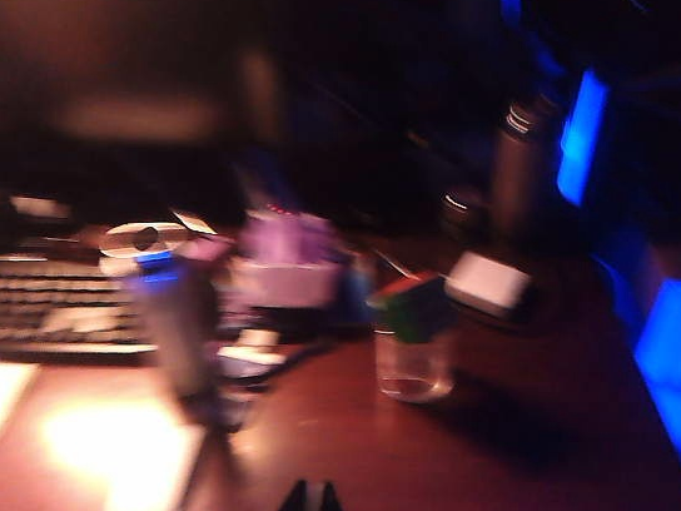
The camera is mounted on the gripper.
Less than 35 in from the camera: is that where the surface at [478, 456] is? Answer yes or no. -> yes
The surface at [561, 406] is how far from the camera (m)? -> It's 0.609 m away.
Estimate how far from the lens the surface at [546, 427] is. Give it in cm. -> 58.9 cm from the camera.
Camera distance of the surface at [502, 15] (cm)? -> Estimated at 77.1 cm.
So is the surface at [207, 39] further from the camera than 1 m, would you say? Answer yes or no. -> no
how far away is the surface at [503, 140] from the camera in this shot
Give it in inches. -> Approximately 29.8 in.
